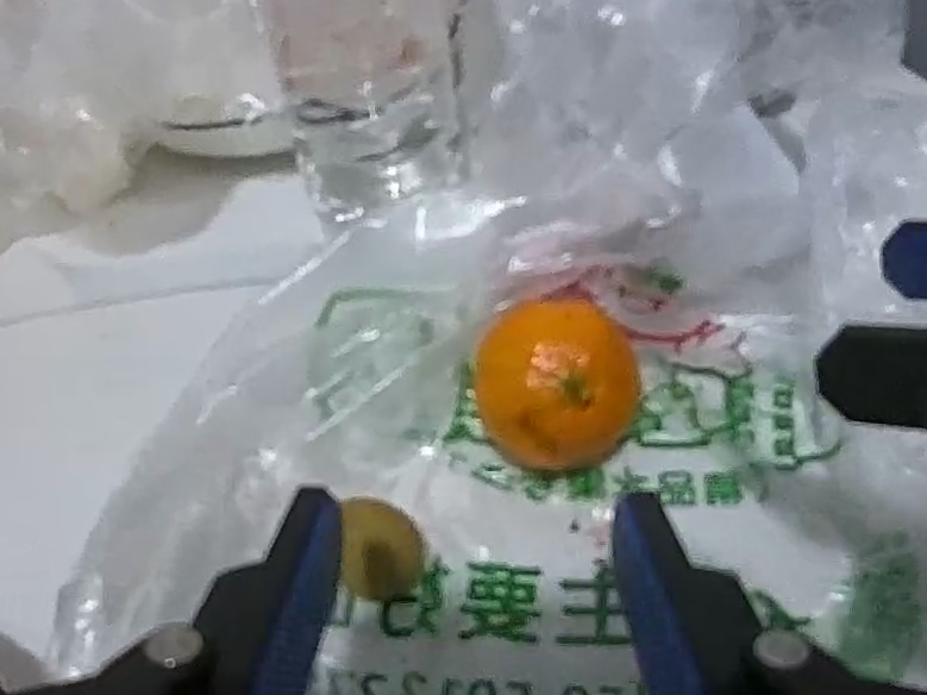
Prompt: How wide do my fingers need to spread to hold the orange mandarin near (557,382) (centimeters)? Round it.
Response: 4 centimeters

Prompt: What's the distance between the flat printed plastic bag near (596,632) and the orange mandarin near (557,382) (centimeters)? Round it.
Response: It's about 6 centimeters.

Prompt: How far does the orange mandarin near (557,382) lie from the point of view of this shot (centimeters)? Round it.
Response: The orange mandarin near (557,382) sits about 18 centimeters away.

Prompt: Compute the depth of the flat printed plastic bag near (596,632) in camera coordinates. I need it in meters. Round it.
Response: Approximately 0.17 meters.

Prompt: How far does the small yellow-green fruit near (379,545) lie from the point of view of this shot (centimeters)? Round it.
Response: About 17 centimeters from the camera.

